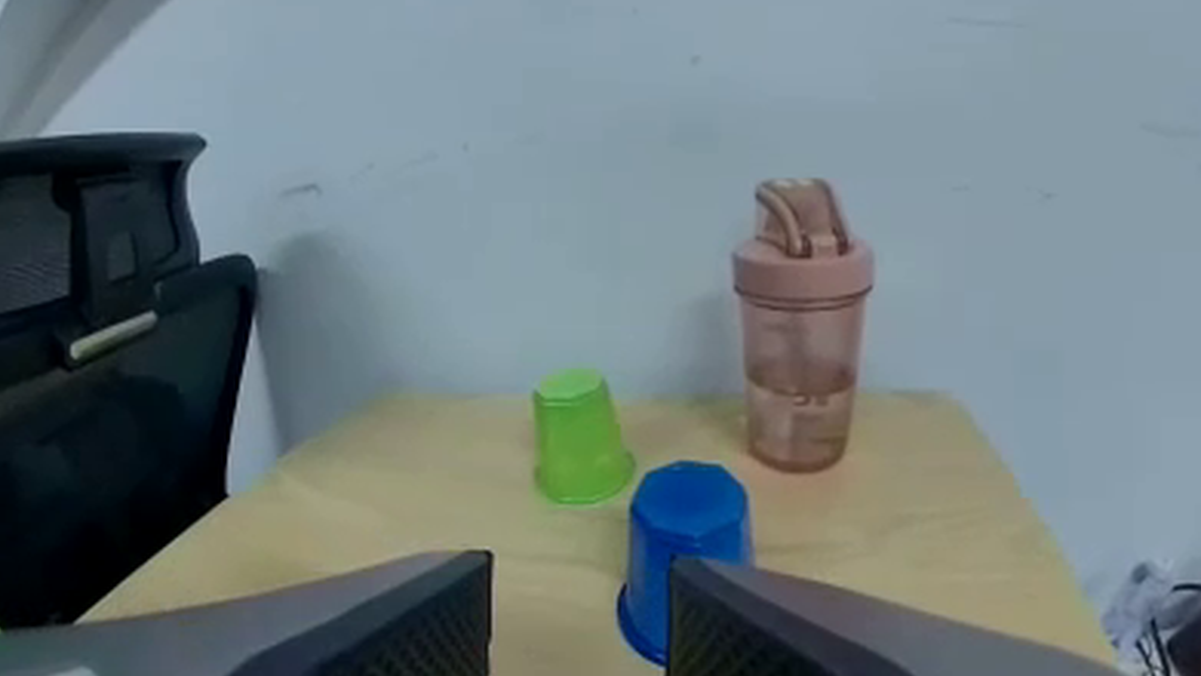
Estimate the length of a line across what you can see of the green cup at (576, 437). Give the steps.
Real size ≈ 5.4 cm
Edges: (536, 439), (619, 435)
Apparent size = √((619 − 536)² + (439 − 435)²) = 83 px
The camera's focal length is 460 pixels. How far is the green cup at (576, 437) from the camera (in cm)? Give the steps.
Depth = focal length × real size ÷ apparent size = 460 × 5.4 ÷ 83 = 29.9 cm
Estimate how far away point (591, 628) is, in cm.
20.9
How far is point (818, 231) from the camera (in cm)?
23.2
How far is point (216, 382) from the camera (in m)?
0.543
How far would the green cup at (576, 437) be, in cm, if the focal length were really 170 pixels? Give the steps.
Depth = focal length × real size ÷ apparent size = 170 × 5.4 ÷ 83 = 11.1 cm
